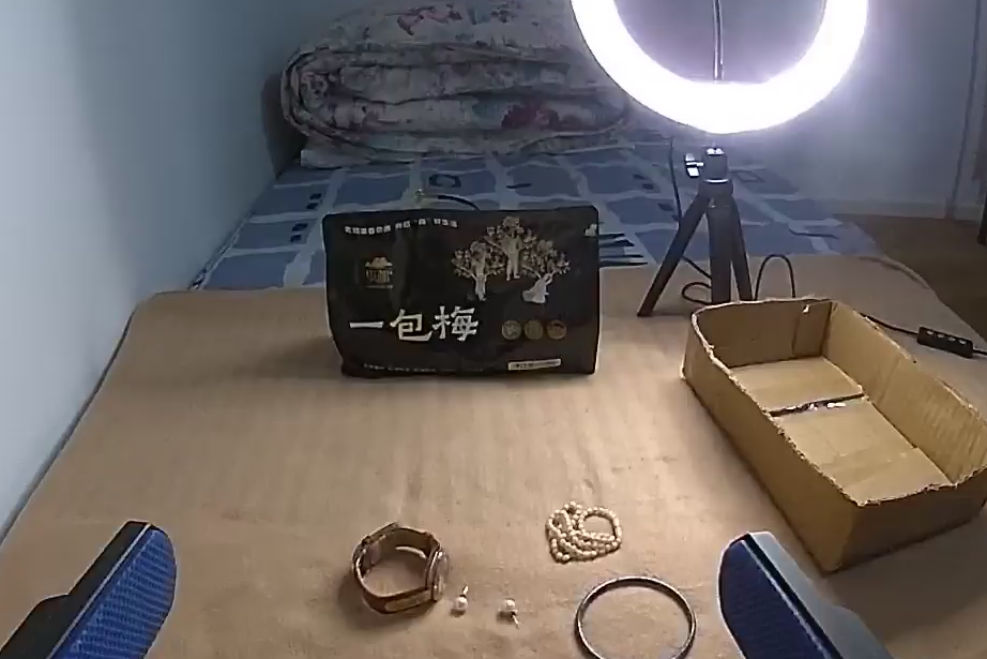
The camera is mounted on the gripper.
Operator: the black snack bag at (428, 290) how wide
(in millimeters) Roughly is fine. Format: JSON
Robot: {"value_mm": 143}
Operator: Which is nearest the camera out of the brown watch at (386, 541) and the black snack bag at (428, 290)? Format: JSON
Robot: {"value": "brown watch"}
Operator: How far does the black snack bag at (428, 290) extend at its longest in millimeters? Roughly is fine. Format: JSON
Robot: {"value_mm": 234}
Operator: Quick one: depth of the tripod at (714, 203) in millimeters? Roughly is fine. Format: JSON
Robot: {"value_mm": 547}
